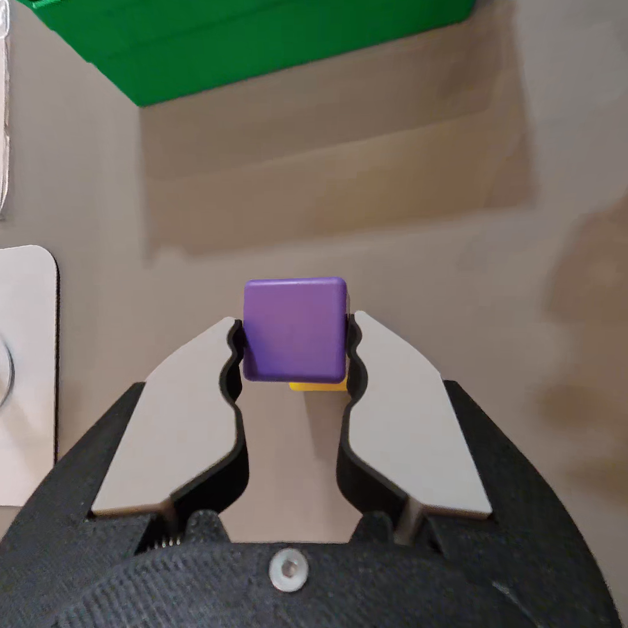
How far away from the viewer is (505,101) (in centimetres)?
24.9

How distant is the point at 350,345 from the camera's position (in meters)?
0.13

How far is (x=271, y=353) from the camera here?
130 millimetres

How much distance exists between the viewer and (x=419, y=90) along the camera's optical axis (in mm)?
260

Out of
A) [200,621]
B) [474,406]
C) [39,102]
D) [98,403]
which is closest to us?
[200,621]

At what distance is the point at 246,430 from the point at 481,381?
167 mm

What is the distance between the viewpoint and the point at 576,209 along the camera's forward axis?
23.0cm

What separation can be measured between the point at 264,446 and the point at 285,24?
0.29 metres

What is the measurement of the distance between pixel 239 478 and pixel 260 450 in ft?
0.57

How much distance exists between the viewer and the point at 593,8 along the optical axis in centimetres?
25.0

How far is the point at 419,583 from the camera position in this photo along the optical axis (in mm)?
46

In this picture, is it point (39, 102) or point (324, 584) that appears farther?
point (39, 102)

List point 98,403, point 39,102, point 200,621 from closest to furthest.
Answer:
point 200,621 → point 98,403 → point 39,102

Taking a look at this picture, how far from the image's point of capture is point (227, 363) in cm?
9.8

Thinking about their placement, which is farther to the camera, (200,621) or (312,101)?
(312,101)

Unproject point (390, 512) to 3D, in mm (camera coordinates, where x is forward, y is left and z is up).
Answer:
(63, -15, -40)

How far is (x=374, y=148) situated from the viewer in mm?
258

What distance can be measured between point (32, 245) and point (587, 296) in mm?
431

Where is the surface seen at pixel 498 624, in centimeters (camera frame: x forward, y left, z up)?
(4.2, -2.5, -4.2)

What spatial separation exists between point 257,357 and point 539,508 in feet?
0.32

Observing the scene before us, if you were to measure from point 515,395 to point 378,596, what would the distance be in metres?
0.21

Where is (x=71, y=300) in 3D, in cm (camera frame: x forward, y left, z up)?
(27.8, 21.3, 1.0)
